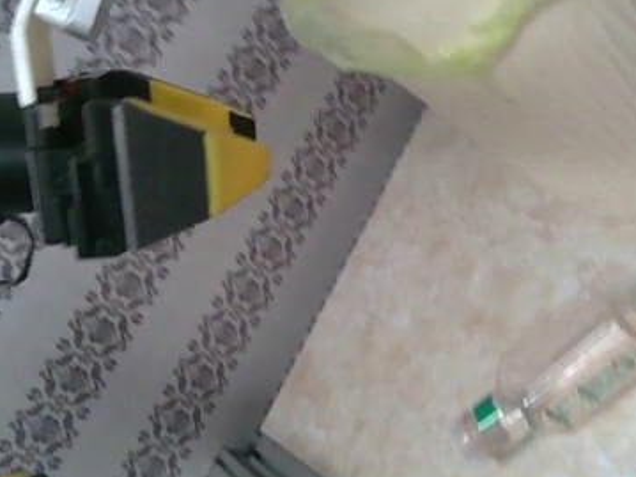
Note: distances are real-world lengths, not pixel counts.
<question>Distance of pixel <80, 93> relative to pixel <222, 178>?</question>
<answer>0.095 m</answer>
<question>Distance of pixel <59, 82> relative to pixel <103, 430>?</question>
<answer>0.571 m</answer>
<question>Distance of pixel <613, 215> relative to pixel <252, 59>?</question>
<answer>0.497 m</answer>
